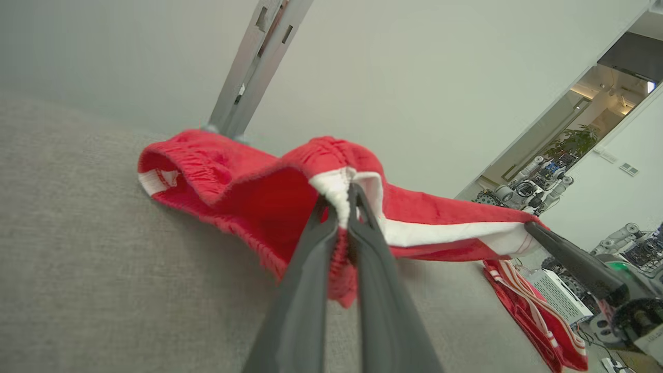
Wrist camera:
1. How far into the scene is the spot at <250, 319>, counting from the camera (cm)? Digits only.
15.3
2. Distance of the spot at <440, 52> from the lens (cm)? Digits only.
62.8
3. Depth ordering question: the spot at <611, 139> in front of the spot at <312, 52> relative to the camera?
No.
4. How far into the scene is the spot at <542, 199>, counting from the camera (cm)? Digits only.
259.7
